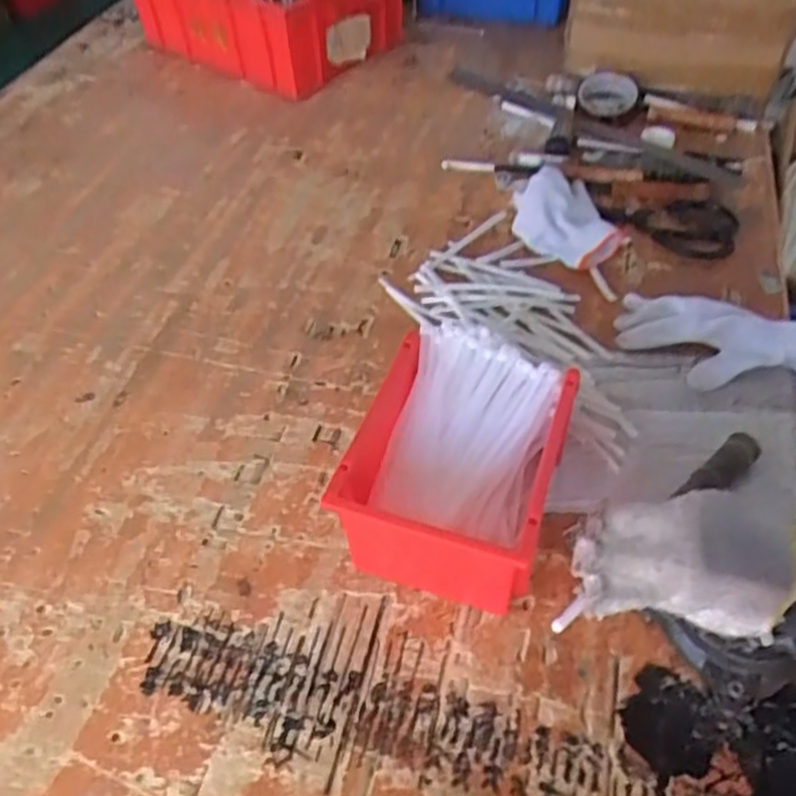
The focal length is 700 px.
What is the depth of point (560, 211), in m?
0.871
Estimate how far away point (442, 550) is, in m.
0.527
